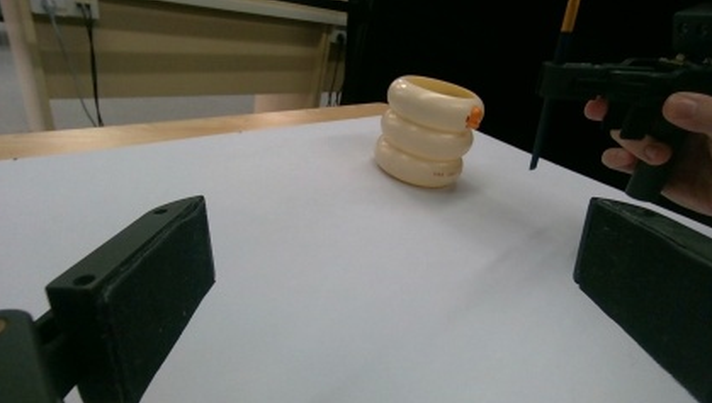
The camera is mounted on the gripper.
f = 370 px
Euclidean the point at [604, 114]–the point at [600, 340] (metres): 0.179
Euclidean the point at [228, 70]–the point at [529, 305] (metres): 1.638
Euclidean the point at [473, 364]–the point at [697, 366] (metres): 0.162
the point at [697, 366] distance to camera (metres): 0.064
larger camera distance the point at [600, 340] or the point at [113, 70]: point at [113, 70]
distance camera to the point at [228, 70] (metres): 1.609
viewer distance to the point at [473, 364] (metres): 0.212
